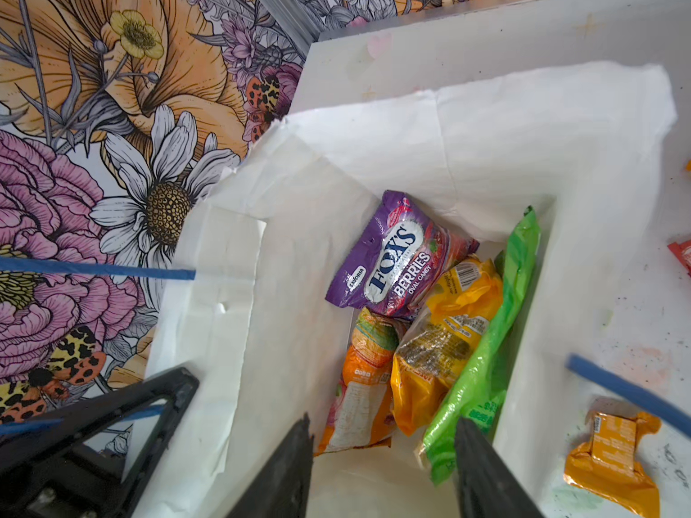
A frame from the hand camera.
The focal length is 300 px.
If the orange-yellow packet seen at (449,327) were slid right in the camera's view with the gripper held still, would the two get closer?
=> no
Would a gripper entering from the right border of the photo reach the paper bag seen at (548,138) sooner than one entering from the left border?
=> yes
